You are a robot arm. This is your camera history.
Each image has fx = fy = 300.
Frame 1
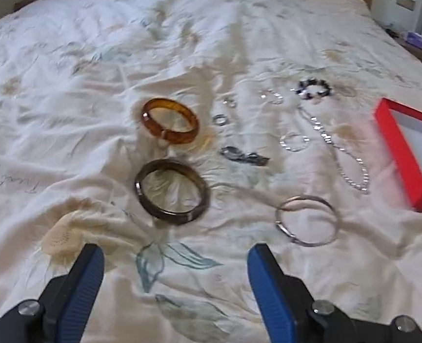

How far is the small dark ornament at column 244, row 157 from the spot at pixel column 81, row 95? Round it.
0.24 meters.

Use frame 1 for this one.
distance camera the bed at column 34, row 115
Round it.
0.35 meters.

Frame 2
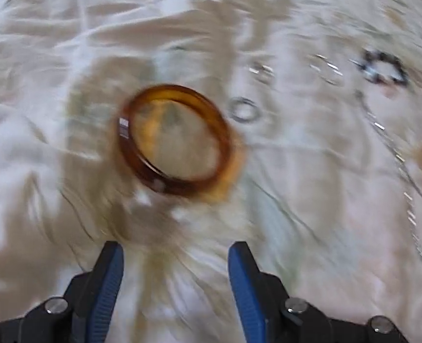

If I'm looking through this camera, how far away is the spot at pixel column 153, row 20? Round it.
0.21 meters.

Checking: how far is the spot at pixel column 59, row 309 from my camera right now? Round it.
0.07 meters.

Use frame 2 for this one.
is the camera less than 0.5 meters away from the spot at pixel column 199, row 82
Yes.

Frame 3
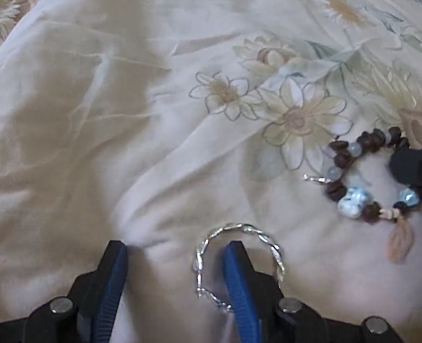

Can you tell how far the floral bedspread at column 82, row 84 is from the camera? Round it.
0.13 meters.

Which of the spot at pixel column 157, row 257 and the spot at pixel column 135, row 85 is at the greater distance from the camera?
The spot at pixel column 135, row 85.

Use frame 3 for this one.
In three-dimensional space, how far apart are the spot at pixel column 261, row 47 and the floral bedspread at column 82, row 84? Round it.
0.12 meters.

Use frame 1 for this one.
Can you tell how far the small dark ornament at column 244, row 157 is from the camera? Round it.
0.36 meters.

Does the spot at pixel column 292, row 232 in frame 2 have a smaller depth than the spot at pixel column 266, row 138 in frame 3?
No.

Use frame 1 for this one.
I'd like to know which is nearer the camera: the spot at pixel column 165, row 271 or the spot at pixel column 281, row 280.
The spot at pixel column 281, row 280.

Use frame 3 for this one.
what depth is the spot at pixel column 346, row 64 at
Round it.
0.21 meters.

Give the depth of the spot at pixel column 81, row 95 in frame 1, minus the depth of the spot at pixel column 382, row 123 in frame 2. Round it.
0.13 meters.

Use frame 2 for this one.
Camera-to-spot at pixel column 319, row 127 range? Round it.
0.23 meters.

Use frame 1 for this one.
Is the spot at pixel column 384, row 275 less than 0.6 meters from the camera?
Yes.

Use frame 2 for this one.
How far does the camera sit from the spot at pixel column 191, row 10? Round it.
0.23 meters.

